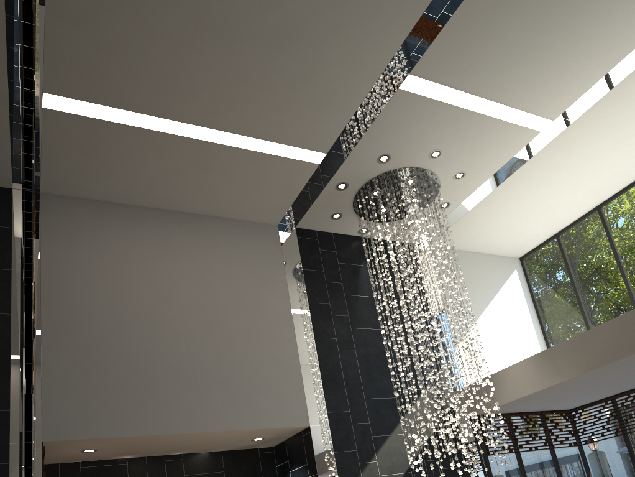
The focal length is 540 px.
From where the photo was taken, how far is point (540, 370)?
23.7ft

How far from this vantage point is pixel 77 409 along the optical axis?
5.68m

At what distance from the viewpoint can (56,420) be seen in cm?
552

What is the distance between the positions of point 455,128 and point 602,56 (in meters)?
1.70

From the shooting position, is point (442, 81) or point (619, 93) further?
point (619, 93)

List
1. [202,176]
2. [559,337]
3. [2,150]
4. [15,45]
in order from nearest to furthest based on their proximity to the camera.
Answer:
[15,45] < [2,150] < [202,176] < [559,337]

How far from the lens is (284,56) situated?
19.4 feet

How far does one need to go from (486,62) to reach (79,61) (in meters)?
4.18

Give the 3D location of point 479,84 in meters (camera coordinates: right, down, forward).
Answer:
(1.85, -1.69, 6.71)

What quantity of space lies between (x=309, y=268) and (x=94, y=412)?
12.4 feet

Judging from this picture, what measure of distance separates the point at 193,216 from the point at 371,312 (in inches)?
118

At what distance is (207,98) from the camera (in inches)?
244

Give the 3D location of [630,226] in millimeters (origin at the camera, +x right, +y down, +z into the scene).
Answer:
(5076, -179, 8974)

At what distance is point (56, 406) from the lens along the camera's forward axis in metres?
5.61

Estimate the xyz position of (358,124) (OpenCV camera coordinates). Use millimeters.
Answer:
(486, -1310, 6915)

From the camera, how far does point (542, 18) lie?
6.10 m

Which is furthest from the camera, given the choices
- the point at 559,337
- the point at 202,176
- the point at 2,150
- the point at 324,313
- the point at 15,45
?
the point at 559,337

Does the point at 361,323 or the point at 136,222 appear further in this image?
the point at 361,323

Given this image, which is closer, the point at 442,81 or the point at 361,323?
the point at 442,81

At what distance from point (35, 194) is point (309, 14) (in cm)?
394

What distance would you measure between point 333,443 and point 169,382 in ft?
7.58

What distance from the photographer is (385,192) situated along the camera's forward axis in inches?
321

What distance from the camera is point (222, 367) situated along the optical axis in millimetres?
6726
